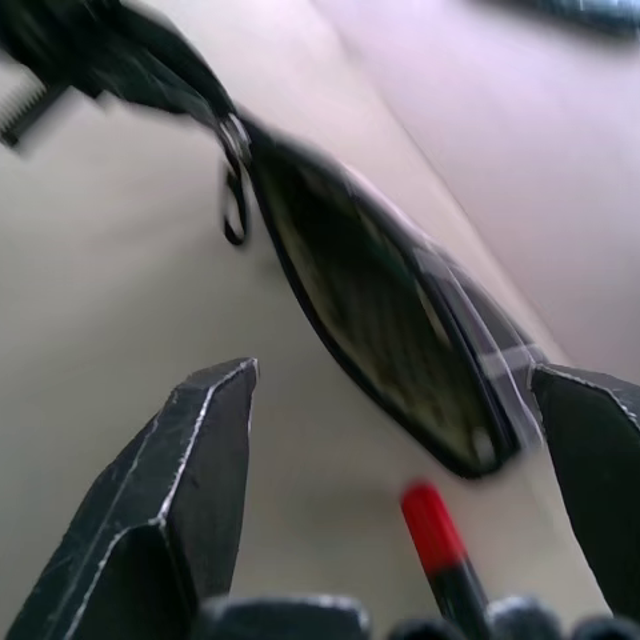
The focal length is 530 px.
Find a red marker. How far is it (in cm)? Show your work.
Position in the image: (458, 590)
Edges: (424, 571), (466, 554)
Size in the image = sqrt((466 - 424)**2 + (571 - 554)**2) = 45 px
True size ~ 1.6 cm
Distance from the camera = focal length * true size / size in the image = 530 * 1.6 / 45 = 18.8 cm
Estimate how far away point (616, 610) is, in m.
0.07
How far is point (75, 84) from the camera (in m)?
0.21
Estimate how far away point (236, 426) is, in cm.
8.3
